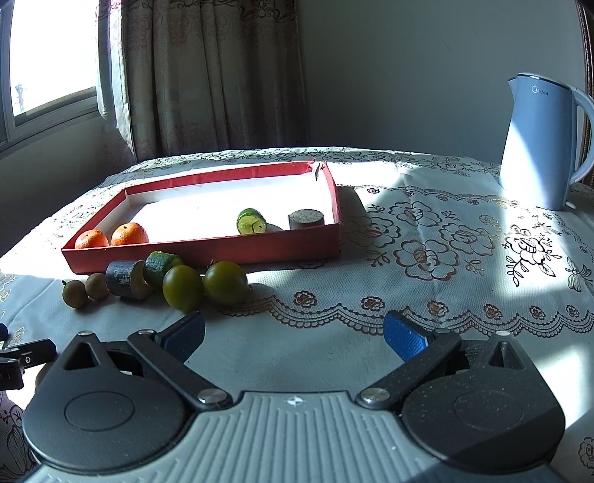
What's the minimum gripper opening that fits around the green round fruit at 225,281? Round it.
3 cm.
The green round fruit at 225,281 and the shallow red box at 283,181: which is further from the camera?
The shallow red box.
